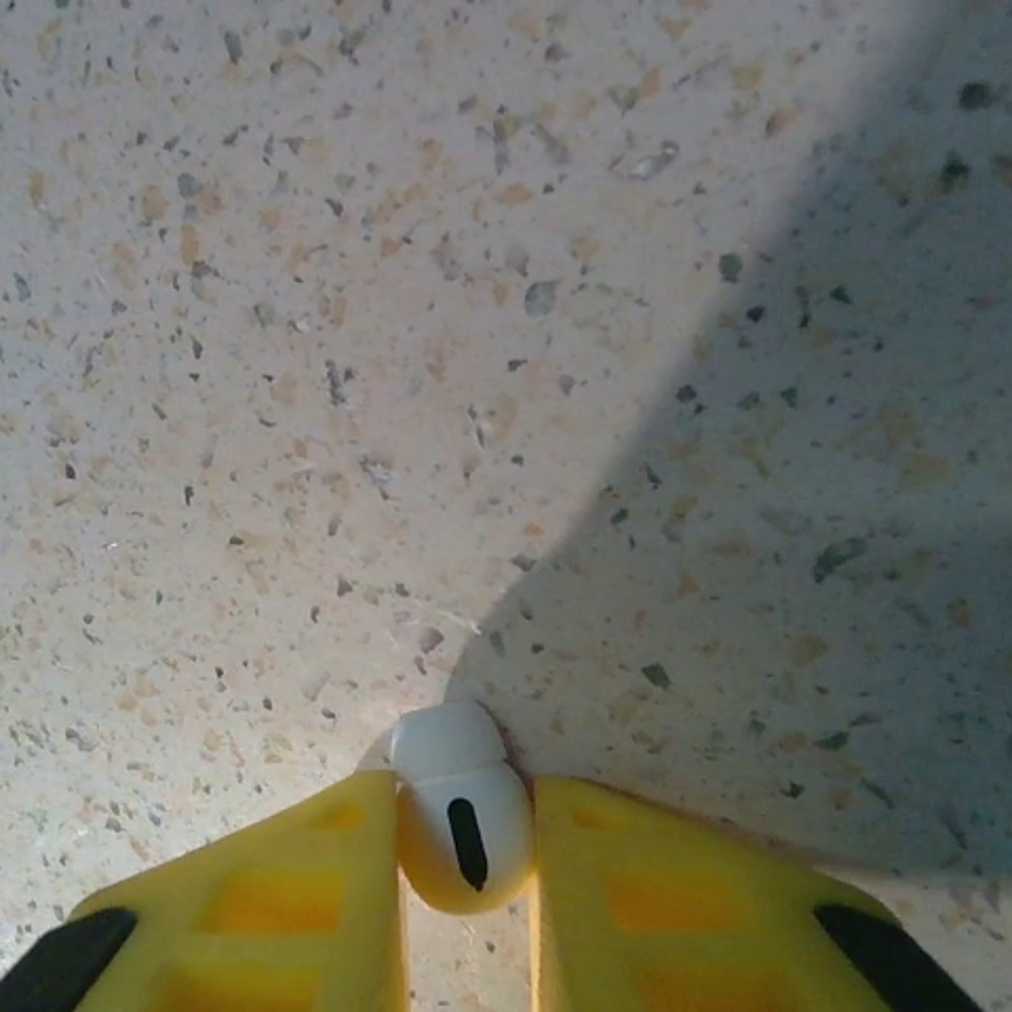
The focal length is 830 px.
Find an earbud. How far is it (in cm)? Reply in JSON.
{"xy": [466, 838], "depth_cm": 8.4}
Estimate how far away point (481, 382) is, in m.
0.085
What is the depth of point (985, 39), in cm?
6.1
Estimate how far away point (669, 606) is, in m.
0.082
